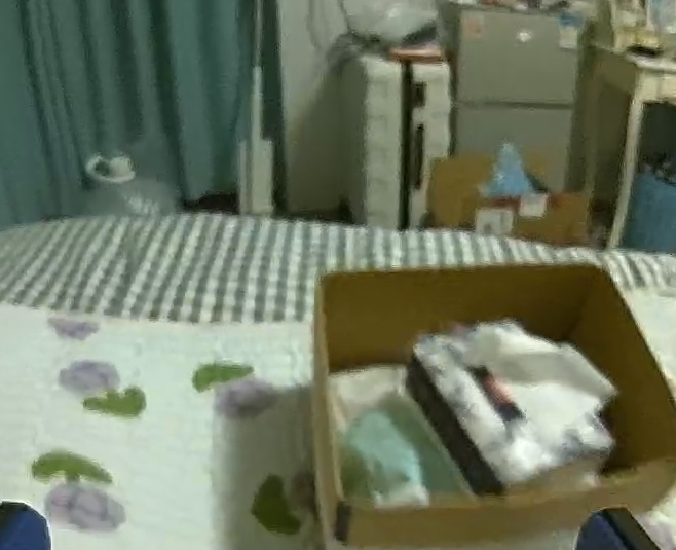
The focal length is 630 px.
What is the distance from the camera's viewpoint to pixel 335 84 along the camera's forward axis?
7.159 feet

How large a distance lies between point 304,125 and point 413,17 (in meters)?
0.61

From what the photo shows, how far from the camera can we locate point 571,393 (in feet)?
1.17

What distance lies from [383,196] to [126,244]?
1389mm

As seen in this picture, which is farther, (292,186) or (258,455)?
(292,186)

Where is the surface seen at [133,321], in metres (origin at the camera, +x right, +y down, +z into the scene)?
(-0.175, 0.038, 0.521)

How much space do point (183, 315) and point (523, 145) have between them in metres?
1.65

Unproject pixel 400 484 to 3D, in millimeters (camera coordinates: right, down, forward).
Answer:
(37, 121, 353)

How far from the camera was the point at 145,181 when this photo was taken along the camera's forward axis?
168.6cm

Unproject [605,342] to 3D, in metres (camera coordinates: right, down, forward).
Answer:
(0.199, 0.047, 0.439)

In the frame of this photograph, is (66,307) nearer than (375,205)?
Yes

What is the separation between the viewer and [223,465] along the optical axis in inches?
16.63

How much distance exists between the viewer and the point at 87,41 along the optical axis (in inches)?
80.90

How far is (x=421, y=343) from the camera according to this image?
0.40m

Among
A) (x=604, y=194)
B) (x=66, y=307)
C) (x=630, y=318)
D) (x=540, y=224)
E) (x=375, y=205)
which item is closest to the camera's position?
(x=630, y=318)

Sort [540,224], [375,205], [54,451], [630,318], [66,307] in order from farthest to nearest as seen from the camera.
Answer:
1. [375,205]
2. [540,224]
3. [66,307]
4. [630,318]
5. [54,451]

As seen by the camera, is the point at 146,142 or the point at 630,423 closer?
the point at 630,423

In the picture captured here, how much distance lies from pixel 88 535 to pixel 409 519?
0.604 ft

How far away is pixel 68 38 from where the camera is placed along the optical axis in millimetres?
2023

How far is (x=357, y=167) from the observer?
202.4 centimetres

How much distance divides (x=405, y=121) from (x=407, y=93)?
3.53 inches

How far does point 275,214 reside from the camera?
2380mm

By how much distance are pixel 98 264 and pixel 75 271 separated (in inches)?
1.00
